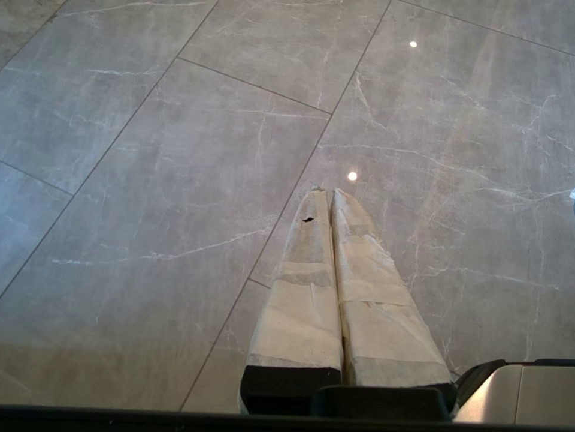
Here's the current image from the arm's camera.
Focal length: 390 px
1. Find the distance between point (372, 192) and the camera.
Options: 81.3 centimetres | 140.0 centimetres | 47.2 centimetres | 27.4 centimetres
81.3 centimetres
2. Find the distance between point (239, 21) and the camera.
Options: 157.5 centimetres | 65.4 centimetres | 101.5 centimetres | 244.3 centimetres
101.5 centimetres
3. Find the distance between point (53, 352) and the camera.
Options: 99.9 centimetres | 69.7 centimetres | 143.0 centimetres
69.7 centimetres
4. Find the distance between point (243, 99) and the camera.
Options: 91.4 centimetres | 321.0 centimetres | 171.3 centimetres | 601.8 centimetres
91.4 centimetres
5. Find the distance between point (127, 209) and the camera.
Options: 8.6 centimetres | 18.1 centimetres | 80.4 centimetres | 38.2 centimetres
80.4 centimetres
